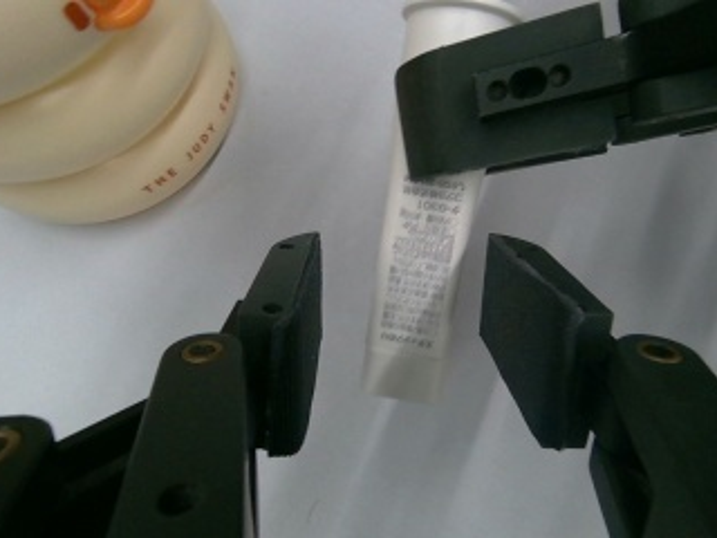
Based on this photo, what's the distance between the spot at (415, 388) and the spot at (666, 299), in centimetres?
10.8 cm
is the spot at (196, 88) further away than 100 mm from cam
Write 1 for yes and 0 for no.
1
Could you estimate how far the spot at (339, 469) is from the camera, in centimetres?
15.3 cm
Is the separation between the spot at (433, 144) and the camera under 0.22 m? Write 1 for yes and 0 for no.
1
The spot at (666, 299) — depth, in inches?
6.5 in
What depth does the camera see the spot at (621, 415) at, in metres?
0.066 m
